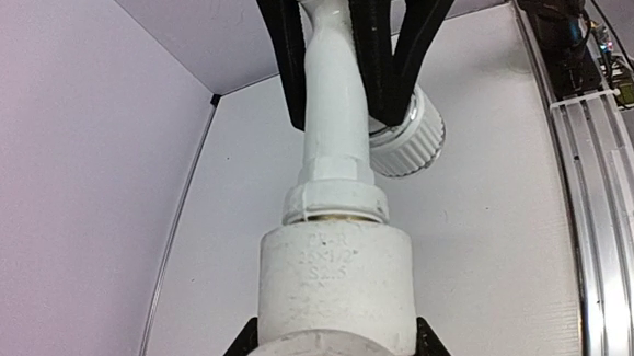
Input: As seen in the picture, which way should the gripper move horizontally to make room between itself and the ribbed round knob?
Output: Left.
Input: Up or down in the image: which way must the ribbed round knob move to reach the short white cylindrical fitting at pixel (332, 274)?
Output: Down.
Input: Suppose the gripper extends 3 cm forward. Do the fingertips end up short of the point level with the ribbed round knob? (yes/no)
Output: Yes.
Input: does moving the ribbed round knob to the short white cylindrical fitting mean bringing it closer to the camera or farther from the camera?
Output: Closer.
